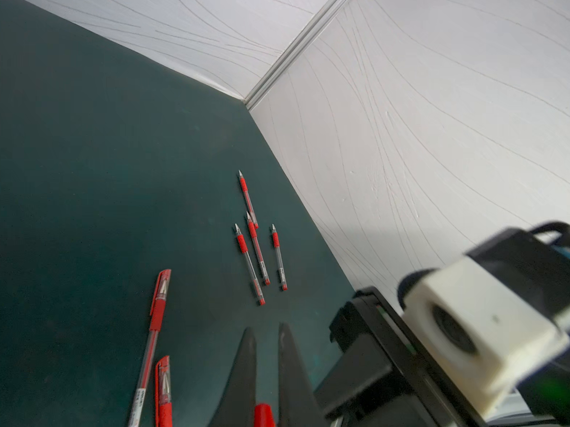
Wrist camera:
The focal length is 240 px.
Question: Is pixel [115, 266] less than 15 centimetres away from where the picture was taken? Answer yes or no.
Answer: No

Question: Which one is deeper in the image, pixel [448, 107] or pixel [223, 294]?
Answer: Pixel [448, 107]

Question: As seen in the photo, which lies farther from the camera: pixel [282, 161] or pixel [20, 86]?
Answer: Pixel [282, 161]

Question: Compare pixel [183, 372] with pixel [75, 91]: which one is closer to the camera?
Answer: Pixel [183, 372]

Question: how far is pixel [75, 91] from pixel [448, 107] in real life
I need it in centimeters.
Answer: Approximately 73.0 centimetres

